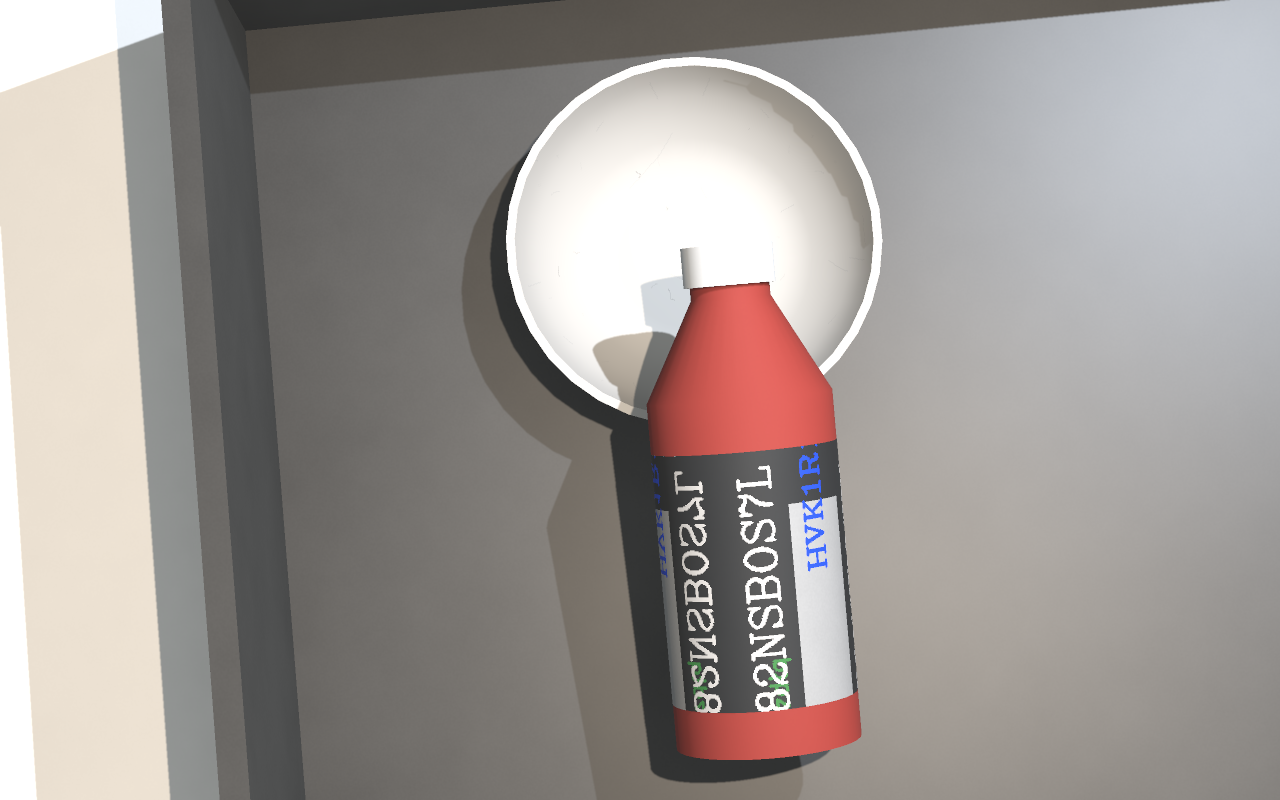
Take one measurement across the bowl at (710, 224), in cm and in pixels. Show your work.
Actual size: about 12.7 cm
Edges: (510, 276), (871, 184)
Apparent size = sqrt((871 - 510)^2 + (276 - 184)^2) = 373 px
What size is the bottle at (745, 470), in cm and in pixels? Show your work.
Actual size: about 16.3 cm
Edges: (725, 244), (771, 758)
Apparent size = sqrt((771 - 725)^2 + (758 - 244)^2) = 516 px
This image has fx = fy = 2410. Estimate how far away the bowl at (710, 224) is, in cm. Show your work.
Distance = focal length * actual size / apparent size = 2410 * 12.7 / 373 = 82.1 cm
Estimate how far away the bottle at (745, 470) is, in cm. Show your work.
Distance = focal length * actual size / apparent size = 2410 * 16.3 / 516 = 76.1 cm
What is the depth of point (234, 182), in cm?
80.6
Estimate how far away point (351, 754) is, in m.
0.834
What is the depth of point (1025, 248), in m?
0.858
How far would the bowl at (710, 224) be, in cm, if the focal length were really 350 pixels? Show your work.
Distance = focal length * actual size / apparent size = 350 * 12.7 / 373 = 11.9 cm
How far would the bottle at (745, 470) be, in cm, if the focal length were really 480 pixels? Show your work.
Distance = focal length * actual size / apparent size = 480 * 16.3 / 516 = 15.2 cm
